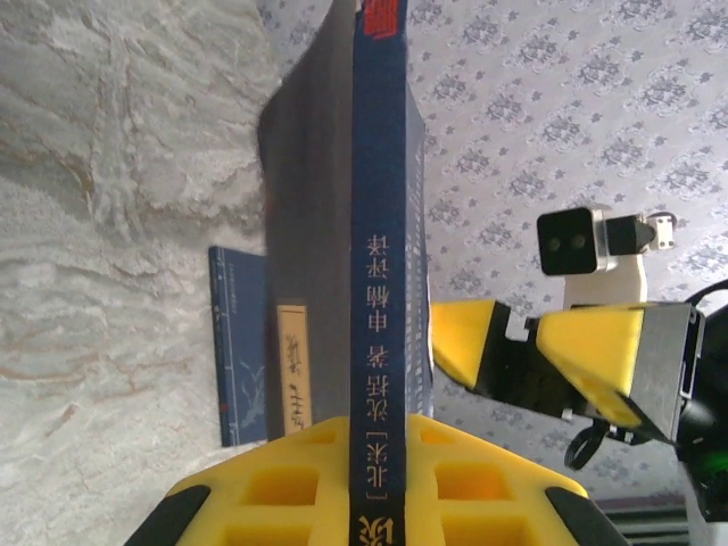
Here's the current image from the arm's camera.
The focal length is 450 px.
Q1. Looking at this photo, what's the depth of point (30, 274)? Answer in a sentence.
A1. From the viewpoint of this photo, point (30, 274) is 282mm away.

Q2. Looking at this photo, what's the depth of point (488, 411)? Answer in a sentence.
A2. From the viewpoint of this photo, point (488, 411) is 748mm away.

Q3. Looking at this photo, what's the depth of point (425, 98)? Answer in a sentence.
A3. From the viewpoint of this photo, point (425, 98) is 685mm away.

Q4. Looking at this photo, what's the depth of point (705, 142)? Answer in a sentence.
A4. From the viewpoint of this photo, point (705, 142) is 582mm away.

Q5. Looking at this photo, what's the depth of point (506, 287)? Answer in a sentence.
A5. From the viewpoint of this photo, point (506, 287) is 701mm away.

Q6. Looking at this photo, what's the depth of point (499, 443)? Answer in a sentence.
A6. From the viewpoint of this photo, point (499, 443) is 753mm away.

